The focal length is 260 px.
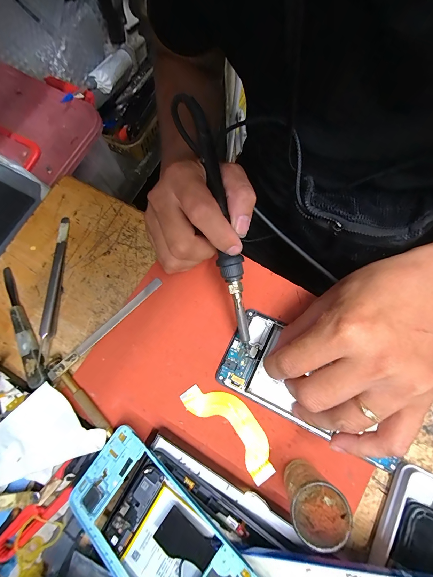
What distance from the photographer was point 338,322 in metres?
0.151

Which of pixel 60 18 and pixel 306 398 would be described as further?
pixel 60 18

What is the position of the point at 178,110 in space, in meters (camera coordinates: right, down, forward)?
(-0.034, -0.155, 0.223)

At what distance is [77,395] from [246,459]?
155 mm

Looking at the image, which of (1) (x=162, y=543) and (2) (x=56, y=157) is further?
(2) (x=56, y=157)

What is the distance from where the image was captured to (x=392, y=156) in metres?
0.272

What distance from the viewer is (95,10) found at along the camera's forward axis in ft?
1.437

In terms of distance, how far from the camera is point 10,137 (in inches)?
13.76

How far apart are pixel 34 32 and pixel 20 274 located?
1.306ft

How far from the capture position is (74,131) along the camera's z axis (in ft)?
1.173

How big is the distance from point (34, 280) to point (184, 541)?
0.265 metres

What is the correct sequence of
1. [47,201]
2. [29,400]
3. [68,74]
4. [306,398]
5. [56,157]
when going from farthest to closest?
1. [68,74]
2. [56,157]
3. [47,201]
4. [29,400]
5. [306,398]

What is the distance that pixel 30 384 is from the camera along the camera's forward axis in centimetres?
23.1

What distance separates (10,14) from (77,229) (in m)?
0.353

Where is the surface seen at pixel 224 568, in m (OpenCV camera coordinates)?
(0.005, 0.180, 0.164)

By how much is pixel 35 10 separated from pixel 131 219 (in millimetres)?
386

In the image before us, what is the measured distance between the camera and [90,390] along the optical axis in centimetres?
23.4

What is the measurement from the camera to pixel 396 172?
283 mm

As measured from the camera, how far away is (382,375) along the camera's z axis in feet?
0.465

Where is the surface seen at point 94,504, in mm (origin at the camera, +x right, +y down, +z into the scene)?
(-94, 166, 196)

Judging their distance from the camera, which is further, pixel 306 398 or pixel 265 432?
pixel 265 432

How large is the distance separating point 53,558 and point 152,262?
25.4 cm

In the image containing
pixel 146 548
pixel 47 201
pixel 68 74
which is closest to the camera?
pixel 146 548
